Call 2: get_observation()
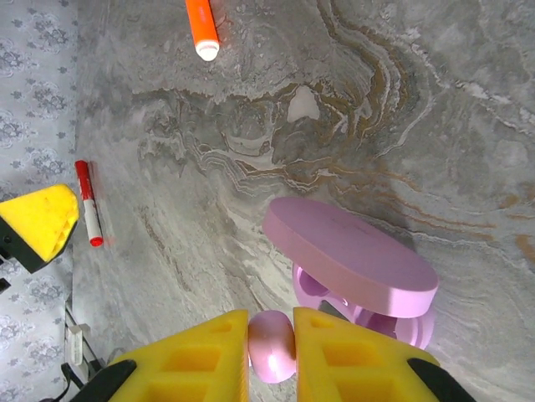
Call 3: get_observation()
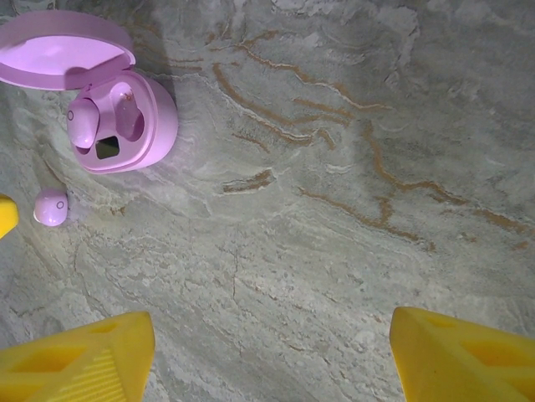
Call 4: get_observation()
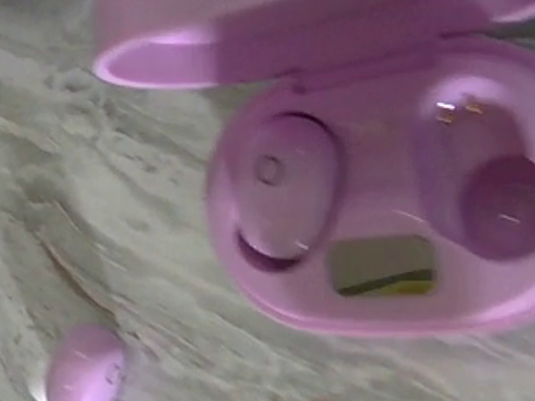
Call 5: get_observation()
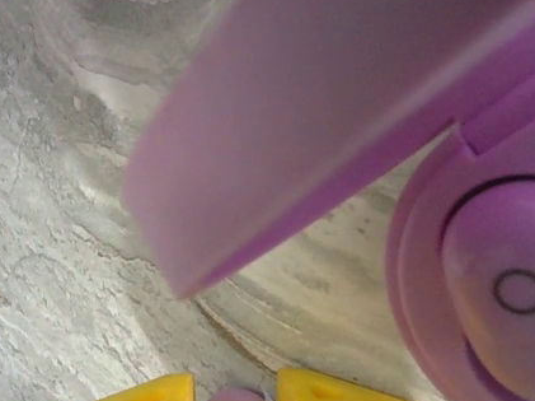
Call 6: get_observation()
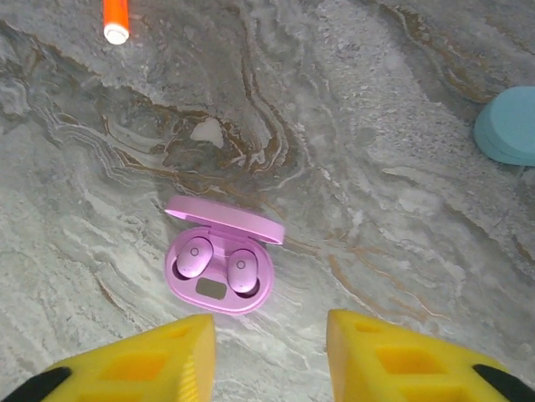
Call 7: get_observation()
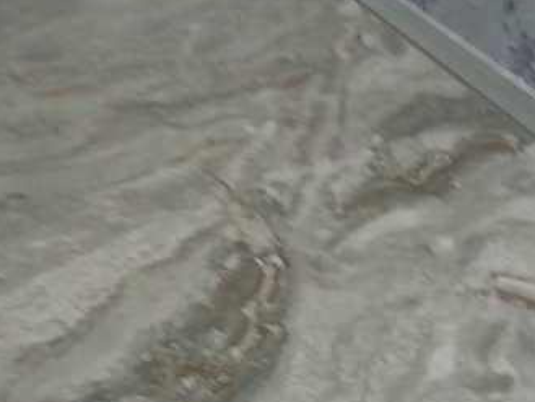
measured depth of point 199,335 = 24.4 cm.
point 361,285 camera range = 25.3 cm.
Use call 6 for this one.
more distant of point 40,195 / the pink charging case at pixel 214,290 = Point 40,195.
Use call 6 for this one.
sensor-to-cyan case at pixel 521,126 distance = 18.8 cm.
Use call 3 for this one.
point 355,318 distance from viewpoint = 11.3 cm.
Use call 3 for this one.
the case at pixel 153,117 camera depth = 12.8 cm.
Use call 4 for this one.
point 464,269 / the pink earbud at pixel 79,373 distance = 8.0 cm.
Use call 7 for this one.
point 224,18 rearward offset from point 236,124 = 7.7 cm.
